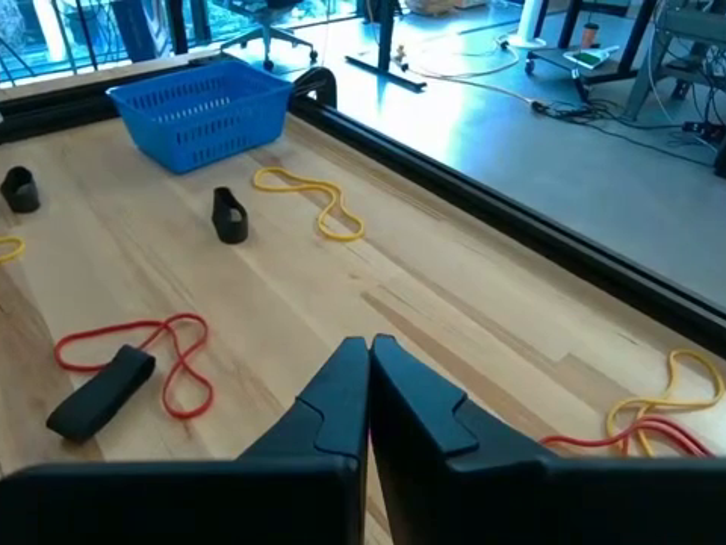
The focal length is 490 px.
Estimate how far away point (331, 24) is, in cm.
368.0
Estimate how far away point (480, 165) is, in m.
2.26
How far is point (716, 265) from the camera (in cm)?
168.5
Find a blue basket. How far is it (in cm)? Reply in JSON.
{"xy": [203, 114], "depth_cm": 43.7}
